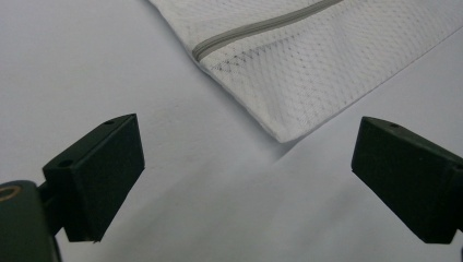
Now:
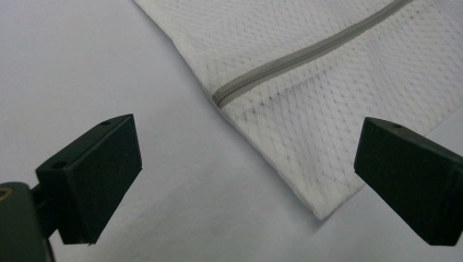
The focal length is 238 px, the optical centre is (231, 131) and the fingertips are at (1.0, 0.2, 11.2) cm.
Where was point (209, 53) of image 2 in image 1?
[190, 18]
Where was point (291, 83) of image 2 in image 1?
[262, 43]
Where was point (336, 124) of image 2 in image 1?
[301, 77]
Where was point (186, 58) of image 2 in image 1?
[169, 21]
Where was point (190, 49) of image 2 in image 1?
[173, 15]
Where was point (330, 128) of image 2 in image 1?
[295, 80]
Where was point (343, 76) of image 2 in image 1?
[309, 41]
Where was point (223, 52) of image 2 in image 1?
[203, 18]
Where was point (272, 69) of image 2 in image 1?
[246, 30]
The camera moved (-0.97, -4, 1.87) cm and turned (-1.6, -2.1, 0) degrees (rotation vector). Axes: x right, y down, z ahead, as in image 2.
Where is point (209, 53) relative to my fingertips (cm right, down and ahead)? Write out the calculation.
Match in image 1: (190, 18)
Lens distortion: small
Without the rotation = (190, 18) rotated by (1.6, 2.1, 0) degrees = (198, 10)
Disparity in y = 10 - 53 = -43 px
Pixels from centre = 10 - 131 = -121 px
Depth = (focal length · move down - pixels from centre · move ahead) / disparity = (238 · (-4) - (-121) · 1.87) / (-43) = (-952 - (-226.27)) / (-43) = -725.73 / (-43) = 16.9 cm
Right of the camera = (x - centre x) · depth / focal length = (209 - 231) · 16.9 / 238 = -1.6 cm
Down from the camera = (y - centre y) · depth / focal length = (53 - 131) · 16.9 / 238 = -5.5 cm
Offset = (right, down, depth) - fingertips = (-1.6, -5.5, 16.9) - (1.0, 0.2, 11.2) = (-2.6, -5.7, 5.7) cm
Would the fingertips close on that exact spot? no
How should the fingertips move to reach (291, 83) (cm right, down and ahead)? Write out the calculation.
Match in image 1: (262, 43)
Lens distortion: small
Without the rotation = (262, 43) rotated by (1.6, 2.1, 0) degrees = (271, 35)
Disparity in y = 35 - 83 = -48 px
Pixels from centre = 35 - 131 = -96 px
Depth = (focal length · move down - pixels from centre · move ahead) / disparity = (238 · (-4) - (-96) · 1.87) / (-48) = (-952 - (-179.52)) / (-48) = -772.48 / (-48) = 16.1 cm
Right of the camera = (x - centre x) · depth / focal length = (291 - 231) · 16.1 / 238 = 4.1 cm
Down from the camera = (y - centre y) · depth / focal length = (83 - 131) · 16.1 / 238 = -3.2 cm
Offset = (right, down, depth) - fingertips = (4.1, -3.2, 16.1) - (1.0, 0.2, 11.2) = (3.1, -3.4, 4.9) cm
Would the fingertips close on that exact spot? no
